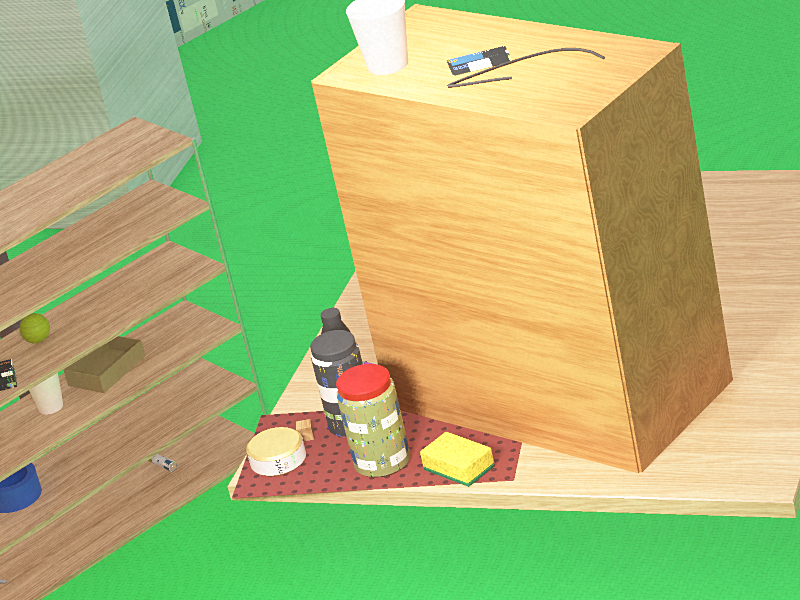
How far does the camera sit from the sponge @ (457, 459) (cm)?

387 cm

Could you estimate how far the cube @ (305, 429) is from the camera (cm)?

404 cm

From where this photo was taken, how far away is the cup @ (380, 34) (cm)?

374 cm

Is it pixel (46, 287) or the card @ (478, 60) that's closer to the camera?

the card @ (478, 60)

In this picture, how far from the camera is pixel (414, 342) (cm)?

396 cm

